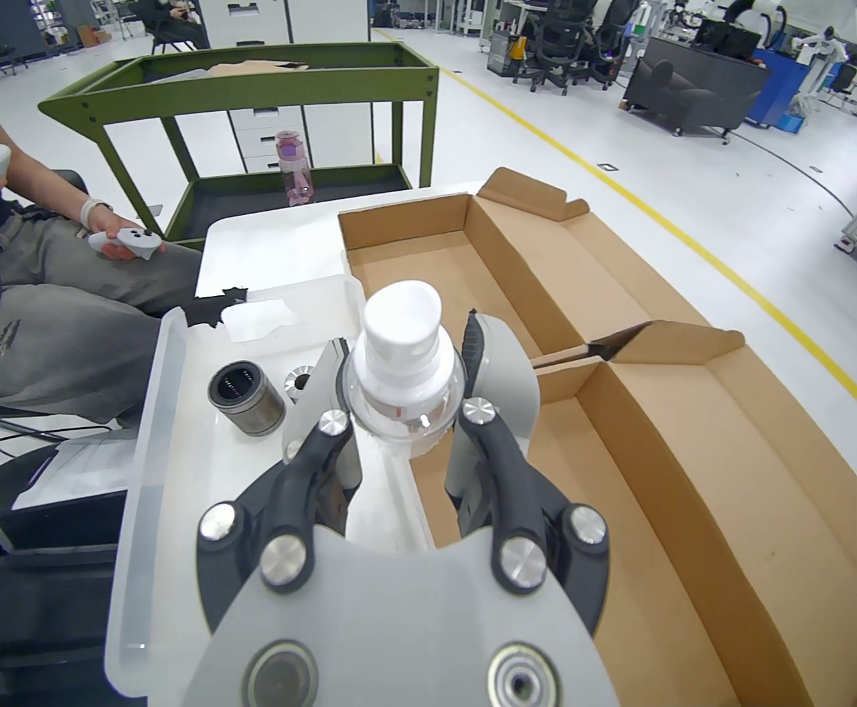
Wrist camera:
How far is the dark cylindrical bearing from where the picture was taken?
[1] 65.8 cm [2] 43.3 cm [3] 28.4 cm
[3]
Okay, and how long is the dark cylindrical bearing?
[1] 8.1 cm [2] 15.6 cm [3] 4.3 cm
[1]
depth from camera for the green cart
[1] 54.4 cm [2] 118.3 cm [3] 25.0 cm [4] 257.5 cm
[1]
